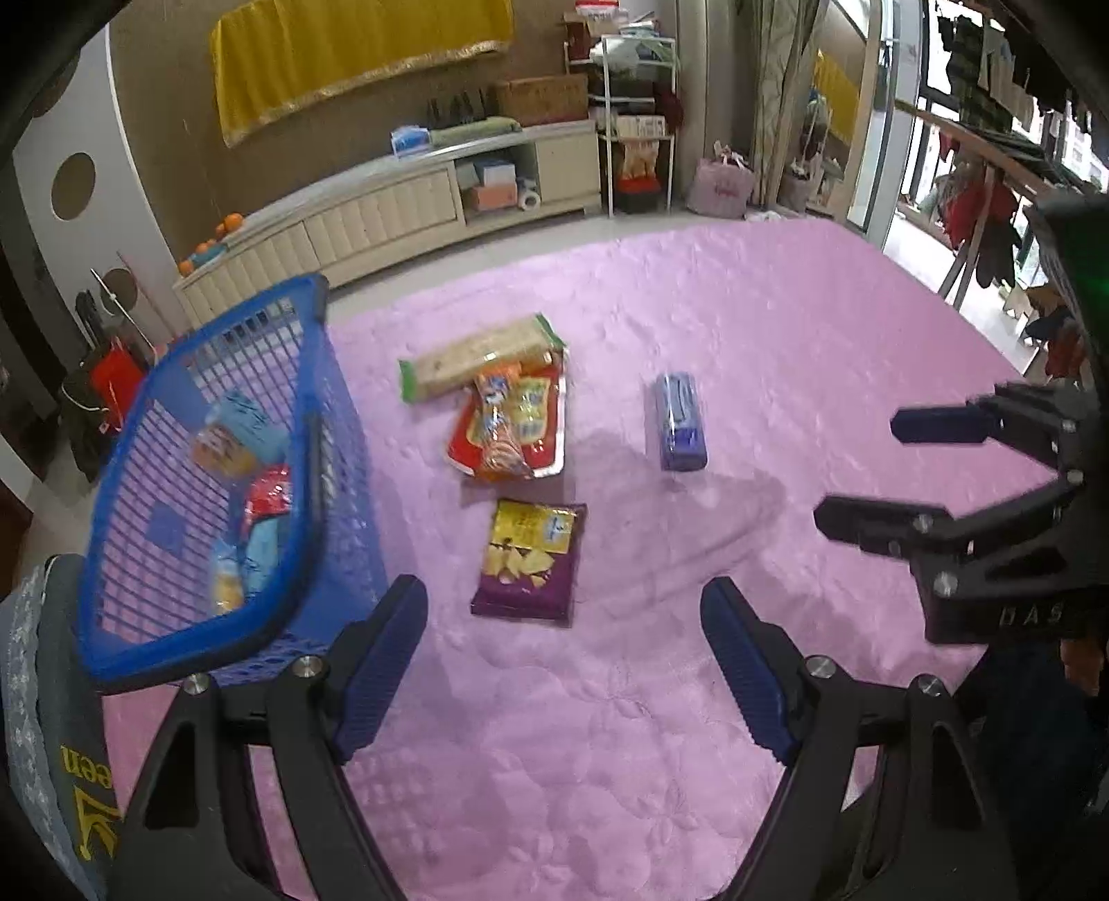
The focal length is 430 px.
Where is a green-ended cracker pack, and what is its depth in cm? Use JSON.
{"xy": [479, 357], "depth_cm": 32.0}
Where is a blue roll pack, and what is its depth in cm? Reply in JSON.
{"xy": [676, 420], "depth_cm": 27.7}
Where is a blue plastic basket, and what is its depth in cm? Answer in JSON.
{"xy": [208, 500], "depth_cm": 25.2}
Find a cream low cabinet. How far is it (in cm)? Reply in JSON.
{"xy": [389, 208], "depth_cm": 120.8}
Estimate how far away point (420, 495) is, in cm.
27.7
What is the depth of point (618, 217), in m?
1.536
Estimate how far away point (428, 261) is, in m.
1.411
